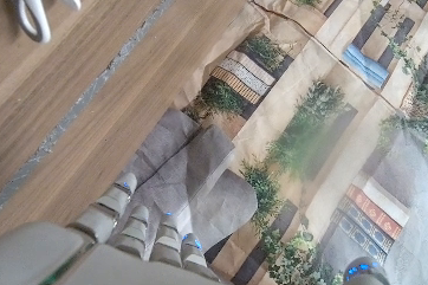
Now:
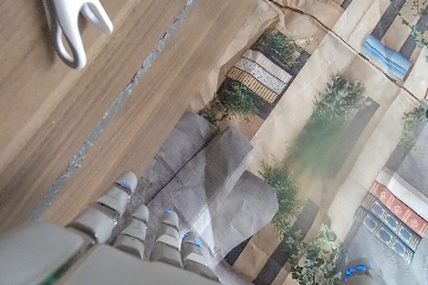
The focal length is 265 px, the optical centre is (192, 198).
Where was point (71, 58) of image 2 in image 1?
[34, 31]
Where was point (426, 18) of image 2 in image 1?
[403, 31]
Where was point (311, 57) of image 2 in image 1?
[294, 61]
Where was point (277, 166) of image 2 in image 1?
[257, 166]
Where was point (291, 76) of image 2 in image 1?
[274, 78]
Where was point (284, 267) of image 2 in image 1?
[261, 266]
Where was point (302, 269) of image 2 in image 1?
[279, 267]
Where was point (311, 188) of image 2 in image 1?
[290, 189]
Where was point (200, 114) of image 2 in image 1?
[183, 111]
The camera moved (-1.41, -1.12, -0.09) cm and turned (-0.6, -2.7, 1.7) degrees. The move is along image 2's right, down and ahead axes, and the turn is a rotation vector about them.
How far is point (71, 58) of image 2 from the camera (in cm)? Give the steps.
Match in image 1: (34, 31)
Lens distortion: small, but non-square pixels can throw off triangulation
Estimated depth ≈ 15.4 cm
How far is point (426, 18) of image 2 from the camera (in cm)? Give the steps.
Match in image 1: (403, 31)
Lens distortion: small, but non-square pixels can throw off triangulation
Estimated depth ≈ 67.5 cm
